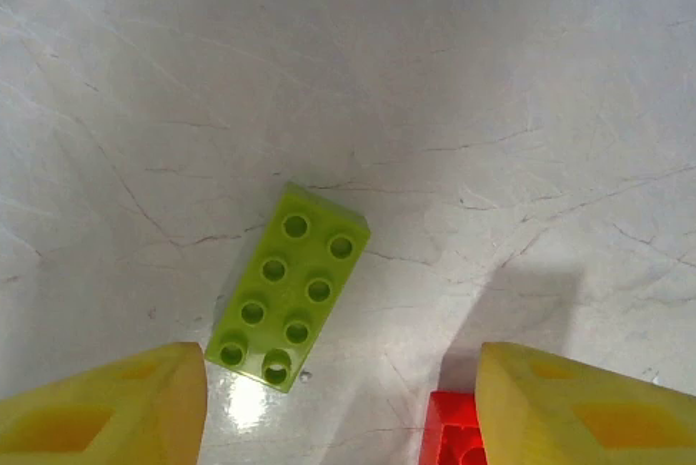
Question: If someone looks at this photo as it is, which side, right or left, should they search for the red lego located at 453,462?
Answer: right

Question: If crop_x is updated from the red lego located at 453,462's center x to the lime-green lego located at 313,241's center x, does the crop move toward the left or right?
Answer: left

